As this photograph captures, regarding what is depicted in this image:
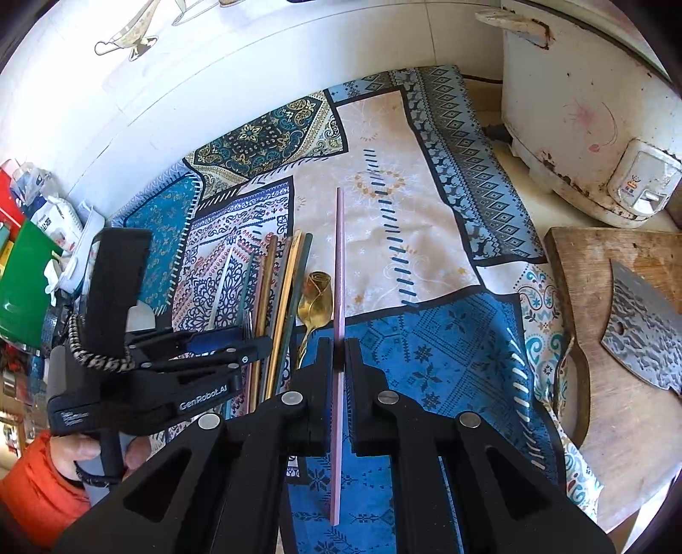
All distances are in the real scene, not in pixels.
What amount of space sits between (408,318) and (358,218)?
0.363 feet

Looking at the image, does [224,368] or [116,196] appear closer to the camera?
[224,368]

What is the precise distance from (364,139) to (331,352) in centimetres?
29.7

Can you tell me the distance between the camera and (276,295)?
23.5cm

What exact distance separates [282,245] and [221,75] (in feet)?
0.813

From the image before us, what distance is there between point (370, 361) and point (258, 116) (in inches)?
13.43

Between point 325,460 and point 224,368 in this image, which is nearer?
point 224,368

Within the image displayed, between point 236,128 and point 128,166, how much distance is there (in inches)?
9.09

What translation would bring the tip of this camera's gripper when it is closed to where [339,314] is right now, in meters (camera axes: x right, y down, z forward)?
(0.002, -0.021, -0.002)

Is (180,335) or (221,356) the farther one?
(180,335)

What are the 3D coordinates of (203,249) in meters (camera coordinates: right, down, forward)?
(-0.169, -0.042, 0.311)

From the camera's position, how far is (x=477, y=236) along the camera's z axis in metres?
0.201

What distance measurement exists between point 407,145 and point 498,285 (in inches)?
7.90

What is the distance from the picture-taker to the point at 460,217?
211 mm

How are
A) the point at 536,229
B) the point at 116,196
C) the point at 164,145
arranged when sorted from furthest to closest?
the point at 116,196 → the point at 164,145 → the point at 536,229

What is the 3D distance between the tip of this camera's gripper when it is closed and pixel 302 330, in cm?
9.9

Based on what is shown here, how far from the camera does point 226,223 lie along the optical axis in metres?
0.316

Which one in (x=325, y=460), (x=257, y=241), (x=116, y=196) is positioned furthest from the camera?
(x=116, y=196)

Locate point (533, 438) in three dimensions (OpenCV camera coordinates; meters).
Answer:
(0.137, 0.107, 0.116)

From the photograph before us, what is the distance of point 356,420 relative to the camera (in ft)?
0.237

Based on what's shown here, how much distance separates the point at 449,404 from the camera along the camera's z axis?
0.164 m

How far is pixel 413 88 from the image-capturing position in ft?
0.847

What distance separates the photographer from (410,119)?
0.270 m

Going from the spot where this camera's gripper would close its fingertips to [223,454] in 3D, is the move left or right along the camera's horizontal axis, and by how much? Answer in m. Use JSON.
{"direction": "left", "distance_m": 0.033}

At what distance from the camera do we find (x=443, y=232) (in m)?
0.214

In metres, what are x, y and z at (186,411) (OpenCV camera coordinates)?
(-0.074, 0.066, 0.107)

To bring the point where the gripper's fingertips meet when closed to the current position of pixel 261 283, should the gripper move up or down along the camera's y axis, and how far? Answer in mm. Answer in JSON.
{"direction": "up", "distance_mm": 35}
